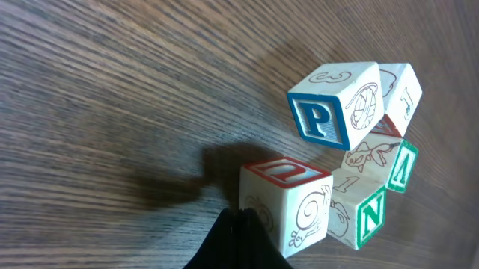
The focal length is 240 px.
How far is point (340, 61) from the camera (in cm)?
13.8
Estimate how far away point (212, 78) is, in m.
0.095
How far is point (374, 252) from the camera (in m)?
0.221
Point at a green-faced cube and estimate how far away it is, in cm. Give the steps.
Location: (358, 198)
Endpoints: (354, 248), (359, 174)
Size in pixels = √((359 − 354)² + (248 − 174)²) = 74 px
Real size ≈ 4.1 cm
Depth = focal length × real size / size in pixels = 240 × 4.1 / 74 = 13.3 cm
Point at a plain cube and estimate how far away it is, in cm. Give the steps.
Location: (400, 83)
Endpoints: (394, 135), (402, 63)
Size in pixels = √((402 − 394)² + (135 − 63)²) = 72 px
Real size ≈ 3.9 cm
Depth = focal length × real size / size in pixels = 240 × 3.9 / 72 = 13.0 cm
